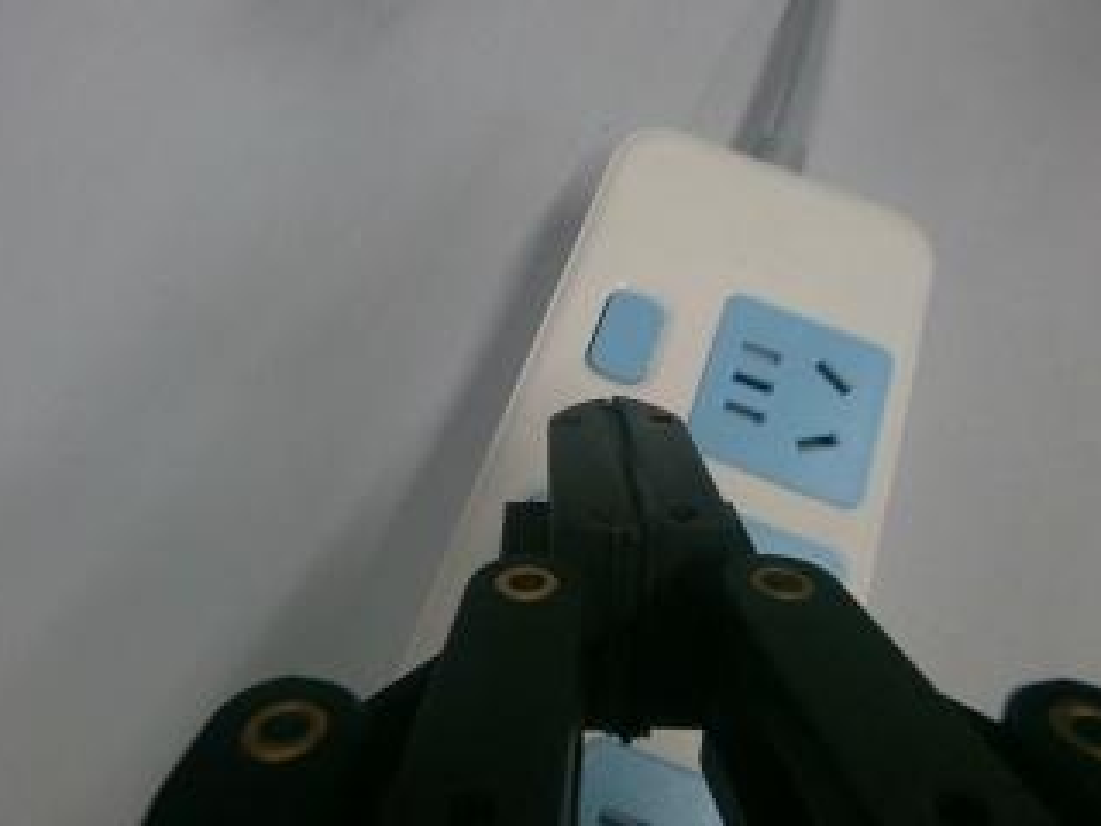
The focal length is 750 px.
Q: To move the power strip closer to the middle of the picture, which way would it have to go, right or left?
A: Left
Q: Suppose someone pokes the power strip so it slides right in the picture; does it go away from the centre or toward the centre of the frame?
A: Away from the centre
